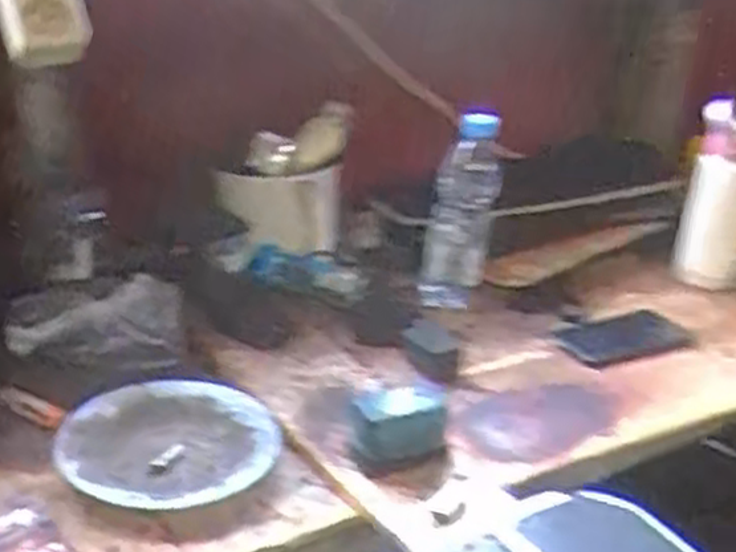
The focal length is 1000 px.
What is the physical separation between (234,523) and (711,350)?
2.001 ft

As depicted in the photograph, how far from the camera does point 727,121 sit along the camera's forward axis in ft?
4.099

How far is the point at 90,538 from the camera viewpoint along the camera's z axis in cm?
79.3

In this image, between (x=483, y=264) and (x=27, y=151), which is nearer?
(x=27, y=151)

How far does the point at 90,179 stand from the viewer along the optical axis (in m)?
1.089

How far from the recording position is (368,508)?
841 millimetres

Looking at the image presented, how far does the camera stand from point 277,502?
84.5cm

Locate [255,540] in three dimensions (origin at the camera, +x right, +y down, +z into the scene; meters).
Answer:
(-0.090, 0.212, 0.792)

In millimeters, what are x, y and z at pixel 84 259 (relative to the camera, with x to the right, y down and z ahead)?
(-317, -19, 1105)

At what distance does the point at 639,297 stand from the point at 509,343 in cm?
21.3

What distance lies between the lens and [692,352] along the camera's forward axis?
1128 millimetres

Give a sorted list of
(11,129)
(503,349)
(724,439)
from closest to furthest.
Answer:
(11,129) → (503,349) → (724,439)

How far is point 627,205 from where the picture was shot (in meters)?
1.350

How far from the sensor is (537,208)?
1.351 m

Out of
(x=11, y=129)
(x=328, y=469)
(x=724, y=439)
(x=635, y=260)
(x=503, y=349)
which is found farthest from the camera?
(x=724, y=439)

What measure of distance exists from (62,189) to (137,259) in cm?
11.0

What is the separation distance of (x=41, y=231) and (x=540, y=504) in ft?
1.942

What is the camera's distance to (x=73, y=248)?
1102 mm

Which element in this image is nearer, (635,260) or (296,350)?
(296,350)

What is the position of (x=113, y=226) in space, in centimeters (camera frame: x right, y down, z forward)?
(-28.1, -5.5, 109.5)

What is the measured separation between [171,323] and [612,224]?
0.651 metres

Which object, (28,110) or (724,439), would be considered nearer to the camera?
(28,110)

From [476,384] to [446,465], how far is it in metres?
0.189
